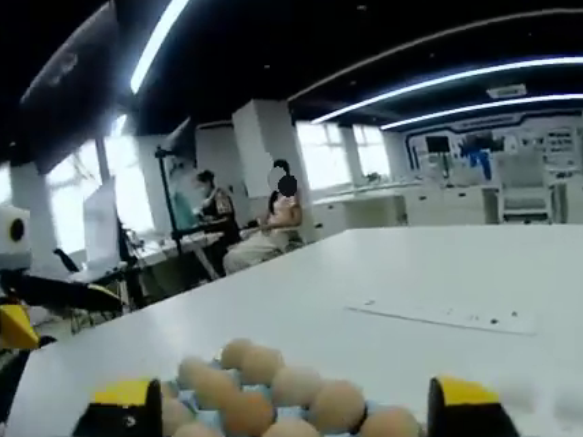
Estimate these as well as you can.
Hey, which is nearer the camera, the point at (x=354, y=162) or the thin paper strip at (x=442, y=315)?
the thin paper strip at (x=442, y=315)
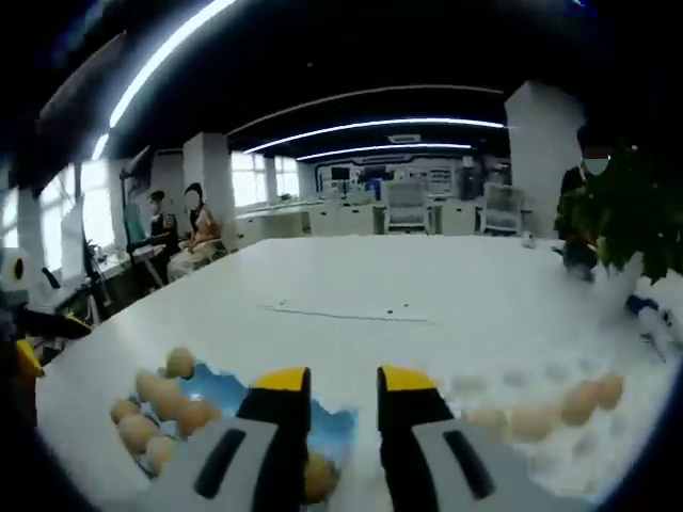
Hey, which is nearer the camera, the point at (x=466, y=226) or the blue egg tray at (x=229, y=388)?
the blue egg tray at (x=229, y=388)
